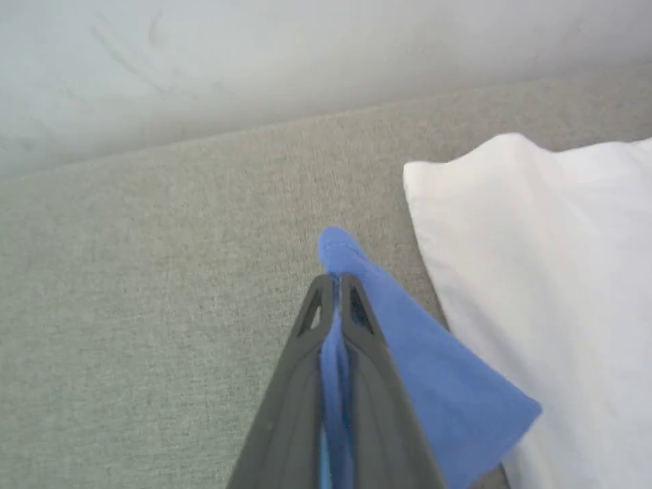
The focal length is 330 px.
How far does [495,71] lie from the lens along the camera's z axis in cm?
30.9

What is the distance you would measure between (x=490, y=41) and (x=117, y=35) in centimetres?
29.9

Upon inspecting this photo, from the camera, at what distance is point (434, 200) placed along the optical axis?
0.603 feet

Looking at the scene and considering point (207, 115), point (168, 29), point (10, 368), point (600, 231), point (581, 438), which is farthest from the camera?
point (207, 115)

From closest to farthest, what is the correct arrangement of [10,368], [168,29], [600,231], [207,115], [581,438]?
[581,438]
[600,231]
[10,368]
[168,29]
[207,115]

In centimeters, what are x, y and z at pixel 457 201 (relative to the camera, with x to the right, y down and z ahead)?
(7.3, -2.4, 18.0)

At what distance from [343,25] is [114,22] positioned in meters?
0.17

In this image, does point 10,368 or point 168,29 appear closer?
point 10,368

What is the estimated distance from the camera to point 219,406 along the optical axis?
0.554 ft

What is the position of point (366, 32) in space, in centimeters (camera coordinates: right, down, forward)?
(3.2, -17.1, 25.9)

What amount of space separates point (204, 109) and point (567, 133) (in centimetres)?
30.4

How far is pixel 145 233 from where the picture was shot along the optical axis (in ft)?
0.69

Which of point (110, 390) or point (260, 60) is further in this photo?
point (260, 60)

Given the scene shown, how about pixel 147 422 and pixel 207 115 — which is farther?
pixel 207 115

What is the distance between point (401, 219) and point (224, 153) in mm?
126

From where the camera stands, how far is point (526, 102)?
20.7cm

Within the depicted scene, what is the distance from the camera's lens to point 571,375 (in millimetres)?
141

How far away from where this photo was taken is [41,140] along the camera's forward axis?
0.34 meters

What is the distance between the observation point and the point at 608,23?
0.26 metres

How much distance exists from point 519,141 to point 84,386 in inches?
10.99

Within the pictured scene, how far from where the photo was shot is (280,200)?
0.667ft

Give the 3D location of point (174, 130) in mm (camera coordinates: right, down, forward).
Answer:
(-156, -118, 347)

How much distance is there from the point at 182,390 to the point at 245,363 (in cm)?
3.5
